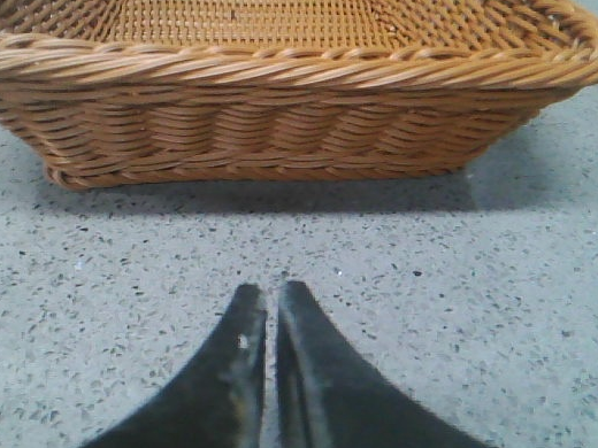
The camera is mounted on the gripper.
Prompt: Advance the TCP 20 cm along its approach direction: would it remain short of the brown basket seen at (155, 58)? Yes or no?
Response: No.

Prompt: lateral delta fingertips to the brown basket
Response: 3.1 cm left.

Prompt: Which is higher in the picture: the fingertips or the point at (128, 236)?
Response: The point at (128, 236).

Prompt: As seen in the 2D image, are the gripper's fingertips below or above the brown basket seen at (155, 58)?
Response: Below.

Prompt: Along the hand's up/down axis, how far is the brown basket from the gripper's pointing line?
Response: 5.0 cm up.

